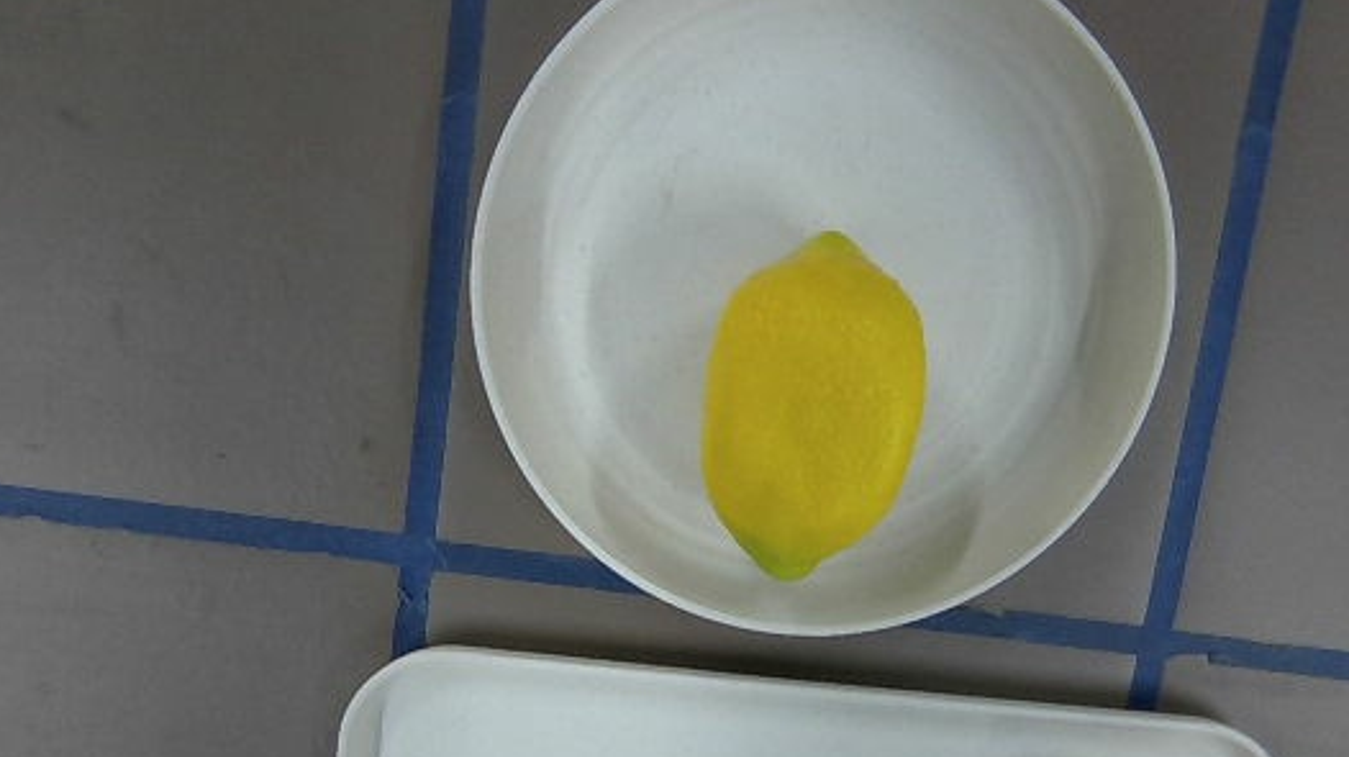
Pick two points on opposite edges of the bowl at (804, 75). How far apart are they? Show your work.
Actual span: about 19.5 cm
Opposite edges: (470, 274), (1173, 274)
Apparent span = 1173 - 470 = 703 px
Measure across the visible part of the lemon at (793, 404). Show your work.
Actual span: about 5.7 cm
Opposite edges: (706, 398), (921, 413)
Apparent span = sqrt((921 - 706)^2 + (413 - 398)^2) = 216 px
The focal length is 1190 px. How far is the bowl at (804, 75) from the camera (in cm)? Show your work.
Depth = focal length * actual span / apparent span = 1190 * 19.5 / 703 = 33.0 cm
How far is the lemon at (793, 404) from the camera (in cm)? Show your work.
Depth = focal length * actual span / apparent span = 1190 * 5.7 / 216 = 31.4 cm
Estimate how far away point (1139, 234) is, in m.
0.337
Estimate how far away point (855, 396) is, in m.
0.305
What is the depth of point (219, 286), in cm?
34.9
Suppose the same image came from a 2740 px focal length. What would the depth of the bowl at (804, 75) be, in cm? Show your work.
Depth = focal length * actual span / apparent span = 2740 * 19.5 / 703 = 76.0 cm
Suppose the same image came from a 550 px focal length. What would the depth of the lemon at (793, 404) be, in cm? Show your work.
Depth = focal length * actual span / apparent span = 550 * 5.7 / 216 = 14.5 cm
